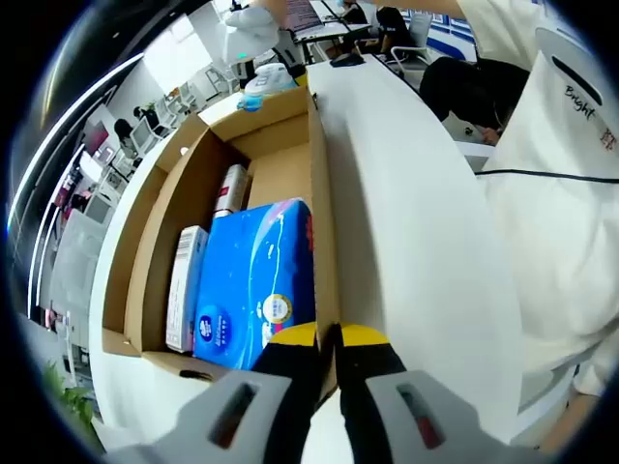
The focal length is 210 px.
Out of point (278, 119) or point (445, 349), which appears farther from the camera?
point (278, 119)

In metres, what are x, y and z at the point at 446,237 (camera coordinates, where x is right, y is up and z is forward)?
(0.119, -0.003, 0.168)

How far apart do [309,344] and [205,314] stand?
9.7 centimetres

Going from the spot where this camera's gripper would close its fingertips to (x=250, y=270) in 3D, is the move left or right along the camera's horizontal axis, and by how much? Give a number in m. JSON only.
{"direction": "left", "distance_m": 0.047}

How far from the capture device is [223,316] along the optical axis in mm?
125

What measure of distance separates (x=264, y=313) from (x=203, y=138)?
9.31 inches

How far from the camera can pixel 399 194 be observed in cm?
20.3

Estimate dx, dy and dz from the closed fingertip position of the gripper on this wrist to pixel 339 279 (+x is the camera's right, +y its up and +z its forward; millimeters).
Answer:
(20, 9, 55)

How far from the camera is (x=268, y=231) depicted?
14.8 cm

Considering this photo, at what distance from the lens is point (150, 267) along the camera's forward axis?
132mm

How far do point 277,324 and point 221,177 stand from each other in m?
0.215

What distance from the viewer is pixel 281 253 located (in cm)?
13.8

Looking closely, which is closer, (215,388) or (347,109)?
(215,388)

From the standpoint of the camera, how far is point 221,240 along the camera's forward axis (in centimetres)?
16.2

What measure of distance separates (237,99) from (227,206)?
534mm

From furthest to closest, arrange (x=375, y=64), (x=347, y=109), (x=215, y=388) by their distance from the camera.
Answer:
(x=375, y=64) → (x=347, y=109) → (x=215, y=388)

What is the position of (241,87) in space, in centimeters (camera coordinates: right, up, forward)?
(-13.5, 24.8, 26.2)

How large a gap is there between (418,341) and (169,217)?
0.827 feet

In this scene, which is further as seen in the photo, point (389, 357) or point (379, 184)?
point (379, 184)

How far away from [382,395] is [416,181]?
211 mm

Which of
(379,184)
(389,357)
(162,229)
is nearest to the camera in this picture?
(389,357)

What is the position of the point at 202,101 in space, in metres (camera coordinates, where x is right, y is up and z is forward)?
(-1.940, 2.164, 2.424)

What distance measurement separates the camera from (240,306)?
0.125 m

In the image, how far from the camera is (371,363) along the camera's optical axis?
0.065 m

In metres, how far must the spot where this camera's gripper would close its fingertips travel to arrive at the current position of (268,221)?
0.076

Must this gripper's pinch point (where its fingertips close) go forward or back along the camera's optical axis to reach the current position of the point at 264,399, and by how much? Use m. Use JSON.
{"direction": "back", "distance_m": 0.080}

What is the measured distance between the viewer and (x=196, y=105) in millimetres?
2387
